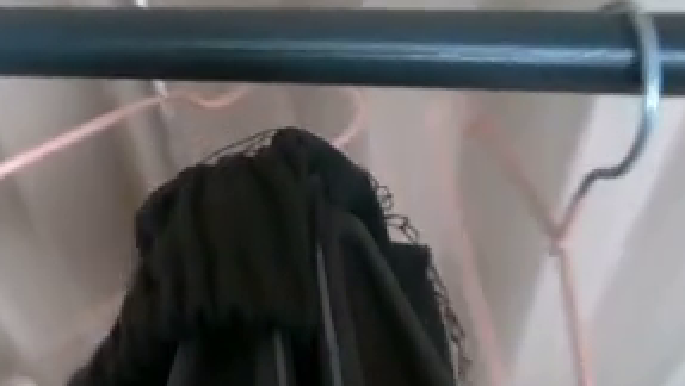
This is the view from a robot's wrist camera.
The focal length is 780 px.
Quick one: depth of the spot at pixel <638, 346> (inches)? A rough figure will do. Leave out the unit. 42
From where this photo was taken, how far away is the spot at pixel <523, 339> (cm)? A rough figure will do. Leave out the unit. 105
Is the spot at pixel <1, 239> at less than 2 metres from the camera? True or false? true
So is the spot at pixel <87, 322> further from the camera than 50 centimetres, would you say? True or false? true
